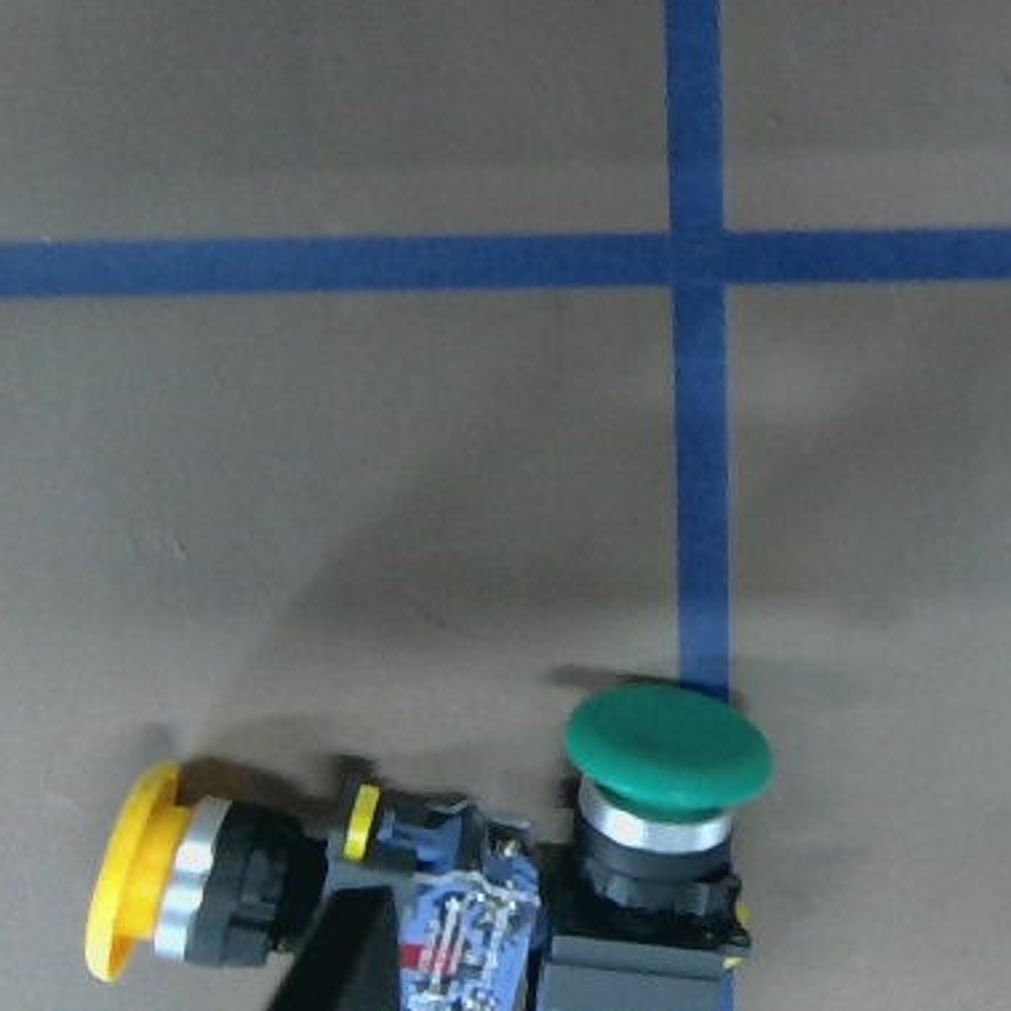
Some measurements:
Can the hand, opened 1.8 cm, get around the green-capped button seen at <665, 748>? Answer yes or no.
no
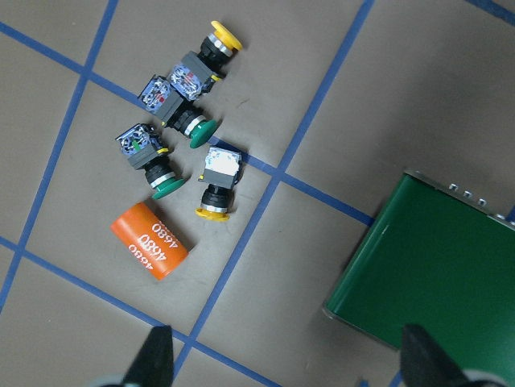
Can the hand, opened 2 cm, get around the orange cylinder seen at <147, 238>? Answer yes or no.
no
